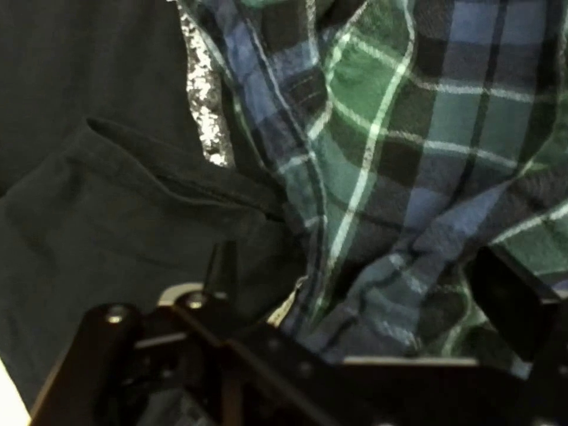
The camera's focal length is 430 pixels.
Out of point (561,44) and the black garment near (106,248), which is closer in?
point (561,44)
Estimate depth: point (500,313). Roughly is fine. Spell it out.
fourteen centimetres
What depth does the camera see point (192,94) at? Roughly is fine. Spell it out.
twenty-one centimetres
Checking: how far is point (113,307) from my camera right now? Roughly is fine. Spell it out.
eleven centimetres
